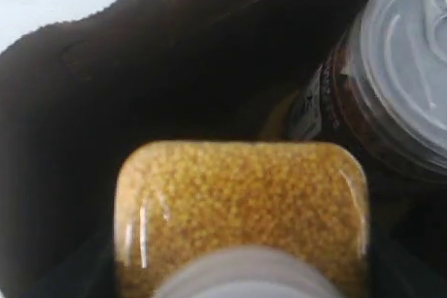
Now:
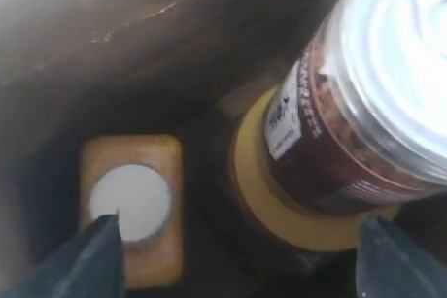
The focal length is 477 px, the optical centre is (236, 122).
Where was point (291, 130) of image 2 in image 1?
[312, 123]
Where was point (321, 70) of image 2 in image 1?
[342, 71]
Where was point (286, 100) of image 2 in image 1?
[309, 98]
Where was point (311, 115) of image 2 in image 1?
[331, 110]
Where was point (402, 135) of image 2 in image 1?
[409, 127]
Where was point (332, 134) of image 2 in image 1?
[350, 127]
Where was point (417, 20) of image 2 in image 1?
[425, 33]
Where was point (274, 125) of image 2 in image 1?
[297, 120]
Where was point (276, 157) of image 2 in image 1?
hidden
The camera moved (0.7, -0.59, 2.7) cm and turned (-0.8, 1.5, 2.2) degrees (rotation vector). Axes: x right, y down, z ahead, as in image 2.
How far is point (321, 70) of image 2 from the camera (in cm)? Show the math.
Same point in image 1: (342, 71)
Lens distortion: small
Corrected for the turn = (342, 71) rotated by (0.8, -1.5, -2.2) degrees = (327, 61)
Disparity in y = 61 − 70 = -9 px, too small to triangulate
Estimated depth ≈ 14.3 cm
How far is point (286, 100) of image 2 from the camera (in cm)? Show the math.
Same point in image 1: (309, 98)
Lens distortion: small
Corrected for the turn = (309, 98) rotated by (0.8, -1.5, -2.2) degrees = (295, 89)
Disparity in y = 89 − 100 = -11 px
Pixels from centre = 89 − 122 = -33 px
Depth = (focal length × move down − pixels from centre × move ahead) ÷ disparity = (477 × (-0.59) − (-33) × 2.7) ÷ (-11) = (-281.43 − (-89.1)) ÷ (-11) = -192.33 ÷ (-11) = 17.5 cm
